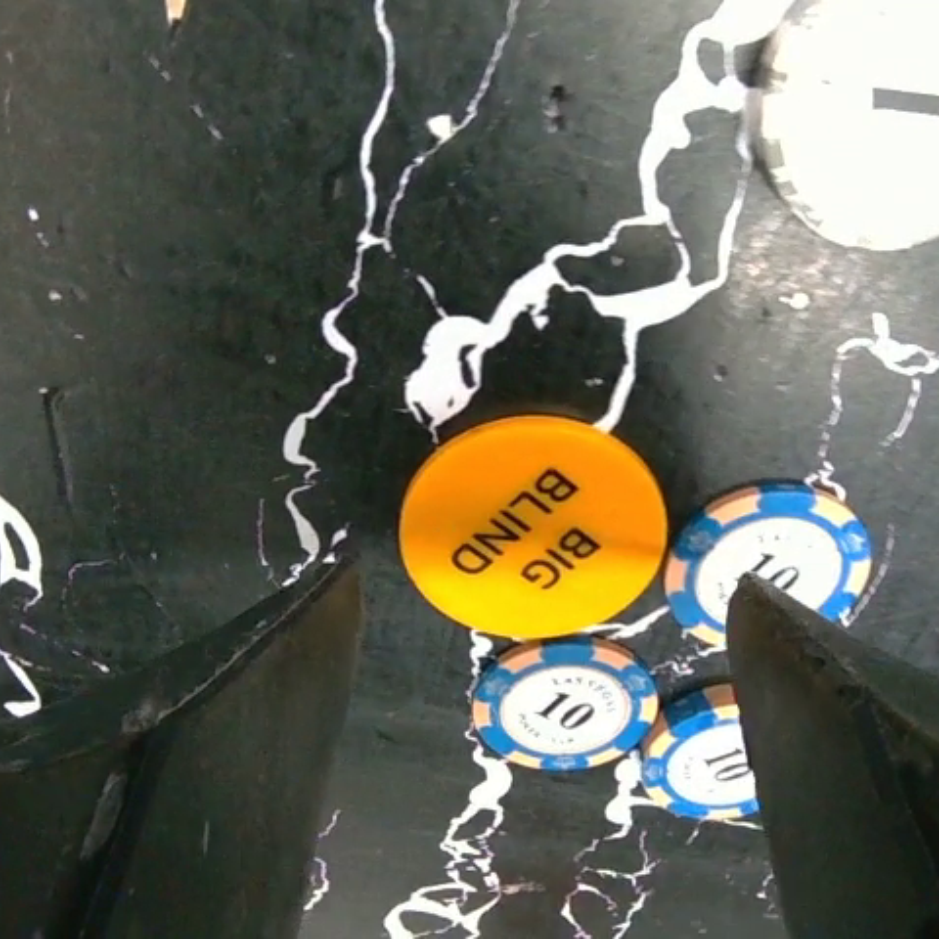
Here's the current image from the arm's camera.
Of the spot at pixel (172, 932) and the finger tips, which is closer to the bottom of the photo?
the spot at pixel (172, 932)
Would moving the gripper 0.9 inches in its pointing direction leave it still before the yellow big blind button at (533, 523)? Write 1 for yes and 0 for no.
0
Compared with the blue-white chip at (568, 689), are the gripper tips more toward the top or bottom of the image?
top
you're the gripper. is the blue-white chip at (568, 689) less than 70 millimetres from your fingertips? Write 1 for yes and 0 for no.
1
